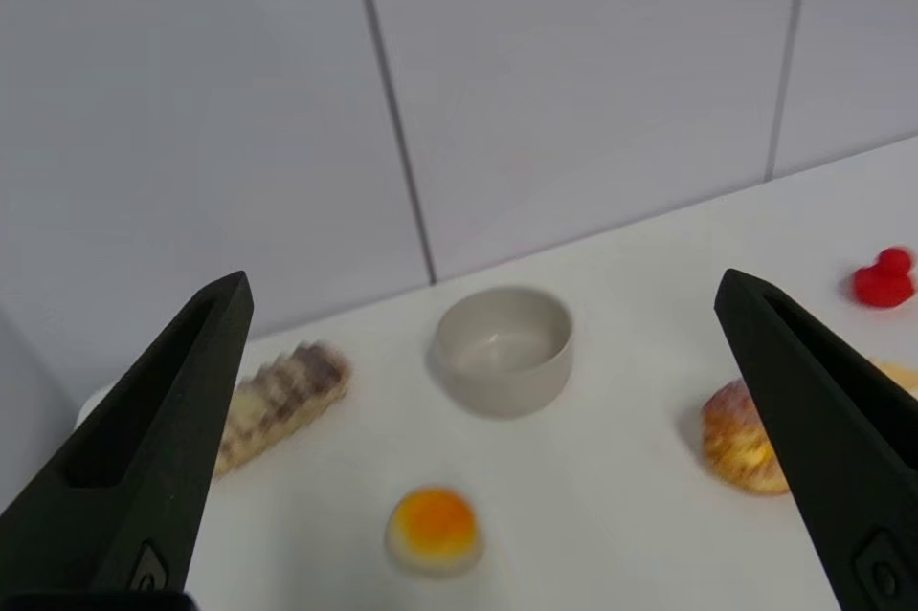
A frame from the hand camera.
The orange-topped bun located at <434, 545> measures 2 inches across.
Measured from the camera, the orange-topped bun located at <434, 545> is 15 inches away.
